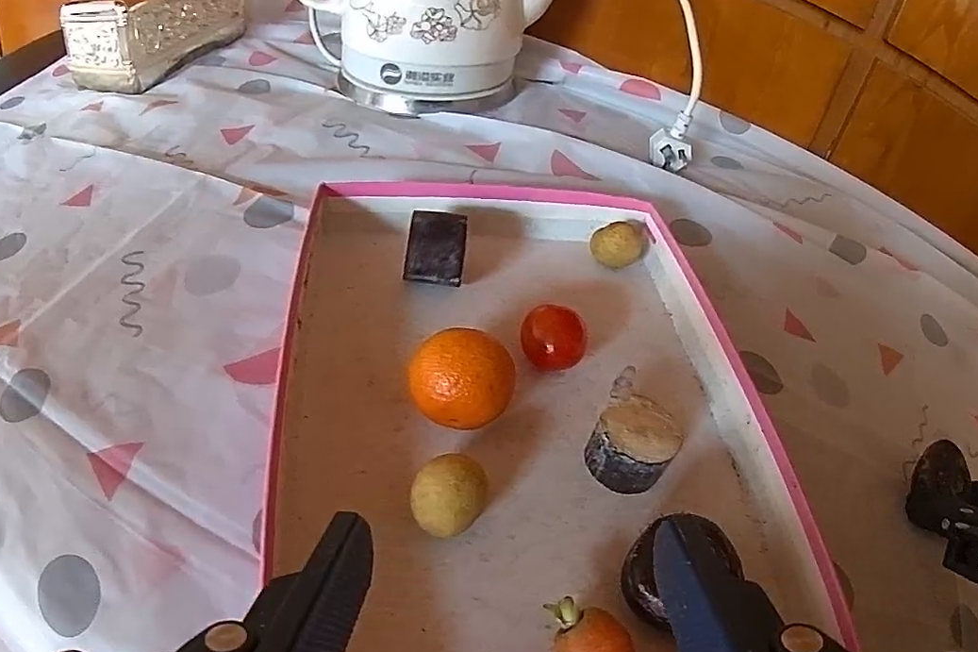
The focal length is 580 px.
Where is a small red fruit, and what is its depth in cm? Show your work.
Location: (555, 337)
Edge pixels: (554, 304), (554, 372)
Size in pixels = 372 - 304 = 68 px
Actual size ≈ 2.9 cm
Distance = focal length · actual size / size in pixels = 580 · 2.9 / 68 = 24.7 cm
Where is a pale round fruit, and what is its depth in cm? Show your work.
Location: (451, 494)
Edge pixels: (418, 524), (478, 464)
Size in pixels = √((478 - 418)² + (524 - 464)²) = 85 px
Actual size ≈ 2.8 cm
Distance = focal length · actual size / size in pixels = 580 · 2.8 / 85 = 19.1 cm
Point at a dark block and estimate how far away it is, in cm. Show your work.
Location: (437, 247)
Edge pixels: (407, 243), (465, 252)
Size in pixels = √((465 - 407)² + (252 - 243)²) = 59 px
Actual size ≈ 2.6 cm
Distance = focal length · actual size / size in pixels = 580 · 2.6 / 59 = 25.6 cm
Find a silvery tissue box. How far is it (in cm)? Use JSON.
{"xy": [154, 21], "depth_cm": 37.6}
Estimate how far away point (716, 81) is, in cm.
46.6
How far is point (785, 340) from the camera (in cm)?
31.3
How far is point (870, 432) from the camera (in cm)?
28.2
